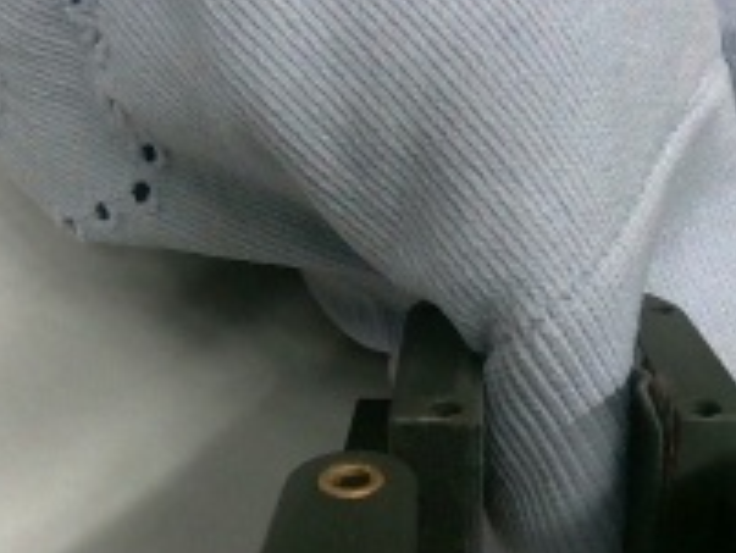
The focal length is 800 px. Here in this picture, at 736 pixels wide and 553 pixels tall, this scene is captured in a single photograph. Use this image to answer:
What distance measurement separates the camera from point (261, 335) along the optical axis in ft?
0.45

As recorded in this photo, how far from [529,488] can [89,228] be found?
0.207ft

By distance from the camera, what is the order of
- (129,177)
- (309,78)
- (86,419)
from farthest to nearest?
(86,419) → (129,177) → (309,78)

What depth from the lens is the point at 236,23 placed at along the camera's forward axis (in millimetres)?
82

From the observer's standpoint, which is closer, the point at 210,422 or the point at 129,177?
the point at 129,177

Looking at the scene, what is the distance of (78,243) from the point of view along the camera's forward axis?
0.451 feet

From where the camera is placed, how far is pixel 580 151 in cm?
8.3

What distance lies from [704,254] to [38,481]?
0.10 meters

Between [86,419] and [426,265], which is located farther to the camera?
[86,419]

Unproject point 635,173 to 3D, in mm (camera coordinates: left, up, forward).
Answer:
(-30, 12, 88)

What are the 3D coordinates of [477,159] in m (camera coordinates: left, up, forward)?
(-0.011, 0.012, 0.081)

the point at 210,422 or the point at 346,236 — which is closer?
the point at 346,236

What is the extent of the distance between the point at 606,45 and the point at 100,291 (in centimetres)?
8.8

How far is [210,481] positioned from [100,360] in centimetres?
2.6

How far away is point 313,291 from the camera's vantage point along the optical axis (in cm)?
13.1

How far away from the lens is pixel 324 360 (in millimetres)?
137

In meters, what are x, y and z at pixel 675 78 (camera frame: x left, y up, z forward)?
(-0.037, 0.024, 0.093)

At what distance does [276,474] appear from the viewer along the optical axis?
0.12 m

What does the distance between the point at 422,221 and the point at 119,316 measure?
2.69 inches

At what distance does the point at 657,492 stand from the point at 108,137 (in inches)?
2.97

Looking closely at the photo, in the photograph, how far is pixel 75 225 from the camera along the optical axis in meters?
0.11

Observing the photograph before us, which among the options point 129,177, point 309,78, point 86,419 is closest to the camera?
point 309,78

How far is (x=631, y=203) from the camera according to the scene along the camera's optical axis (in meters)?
0.09
